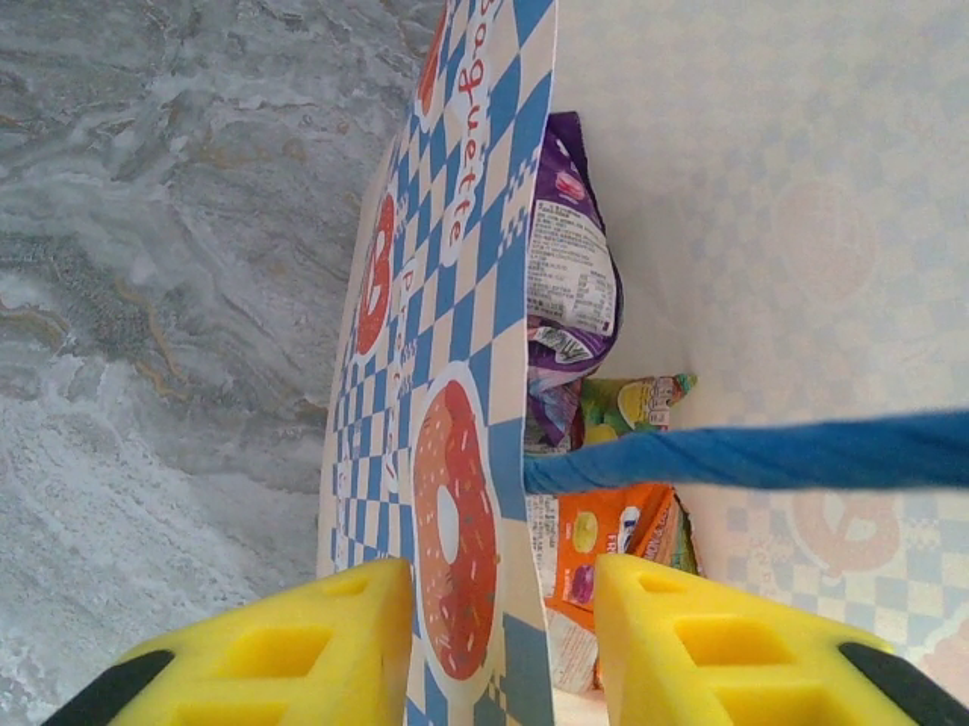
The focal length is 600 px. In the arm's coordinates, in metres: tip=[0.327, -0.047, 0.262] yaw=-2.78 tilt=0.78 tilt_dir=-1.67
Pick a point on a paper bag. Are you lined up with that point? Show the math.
Paper bag: at (439, 499)
Spot straight below the gripper: (500, 587)
Error right in the picture ≈ -0.005 m
Error up in the picture ≈ 0.014 m
Picture right, in the arm's axes = (cos(yaw), sin(yaw)) = (cos(-2.78), sin(-2.78)) = (-0.935, -0.354)
Picture up, in the arm's axes = (-sin(yaw), cos(yaw)) = (0.354, -0.935)
Move = error right · picture right + error up · picture up = -0.005 · (-0.935, -0.354) + 0.014 · (0.354, -0.935) = (0.010, -0.011) m
New position = tip + move = (0.327, -0.047) + (0.010, -0.011) = (0.337, -0.058) m
Length of the move = √(0.010² + (-0.011)²) = 0.015 m
Lined up (within 0.02 m)? 0.015 < 0.02, so yes
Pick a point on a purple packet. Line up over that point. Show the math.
Purple packet: at (568, 273)
Spot straight below the gripper: (500, 587)
Error right in the picture ≈ 0.099 m
Error up in the picture ≈ 0.122 m
Picture right, in the arm's axes = (cos(yaw), sin(yaw)) = (cos(-2.78), sin(-2.78)) = (-0.935, -0.354)
Picture up, in the arm's axes = (-sin(yaw), cos(yaw)) = (0.354, -0.935)
Move = error right · picture right + error up · picture up = 0.099 · (-0.935, -0.354) + 0.122 · (0.354, -0.935) = (-0.049, -0.149) m
New position = tip + move = (0.327, -0.047) + (-0.049, -0.149) = (0.278, -0.196) m
Length of the move = √((-0.049)² + (-0.149)²) = 0.157 m
Lined up to begin with (within 0.02 m)? 0.157 ≥ 0.02, so no
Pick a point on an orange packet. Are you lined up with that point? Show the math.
Orange packet: at (613, 537)
Spot straight below the gripper: (500, 587)
Error right in the picture ≈ 0.118 m
Error up in the picture ≈ -0.002 m
Picture right, in the arm's axes = (cos(yaw), sin(yaw)) = (cos(-2.78), sin(-2.78)) = (-0.935, -0.354)
Picture up, in the arm's axes = (-sin(yaw), cos(yaw)) = (0.354, -0.935)
Move = error right · picture right + error up · picture up = 0.118 · (-0.935, -0.354) + (-0.002) · (0.354, -0.935) = (-0.111, -0.040) m
New position = tip + move = (0.327, -0.047) + (-0.111, -0.040) = (0.216, -0.087) m
Length of the move = √((-0.111)² + (-0.040)²) = 0.118 m
Lined up (within 0.02 m)? 0.118 ≥ 0.02, so no
